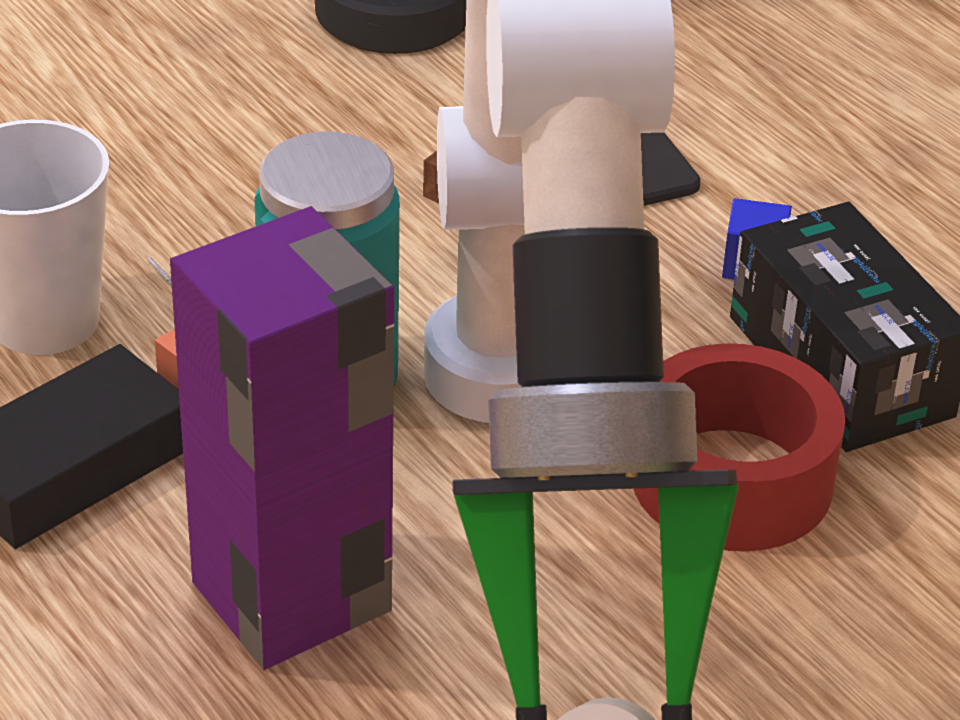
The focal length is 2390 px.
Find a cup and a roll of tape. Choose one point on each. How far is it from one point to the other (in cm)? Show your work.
Cup: at (52, 238), depth: about 122.8 cm
Roll of tape: at (773, 414), depth: about 124.1 cm
Difference across the image: about 38.3 cm
Depth difference = 124.1 - 122.8 = 1.3 cm
Total distance = sqrt(difference across the image^2 + depth difference^2) = sqrt(38.3^2 + 1.3^2) = 38.3 cm
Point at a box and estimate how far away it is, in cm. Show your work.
Pixel: (83, 441)
Edge pixels: (44, 384), (107, 495)
Size in pixels = sqrt((107 - 44)^2 + (495 - 384)^2) = 128 px
True size: about 6.8 cm
Depth = focal length * true size / size in pixels = 2390 * 6.8 / 128 = 127.0 cm
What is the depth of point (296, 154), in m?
1.197
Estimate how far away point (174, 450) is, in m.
1.224
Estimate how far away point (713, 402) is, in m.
1.244
